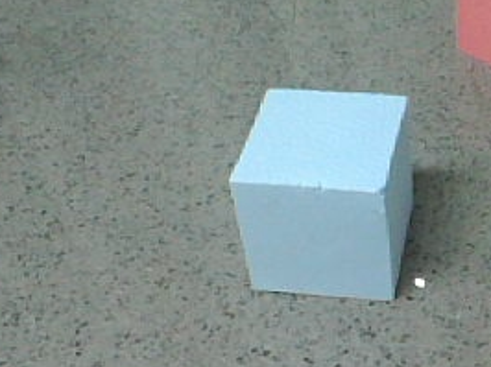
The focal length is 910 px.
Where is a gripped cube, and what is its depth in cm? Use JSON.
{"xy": [322, 190], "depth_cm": 33.1}
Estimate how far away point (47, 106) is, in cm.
48.4
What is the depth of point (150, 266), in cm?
39.4
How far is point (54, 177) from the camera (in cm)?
44.1
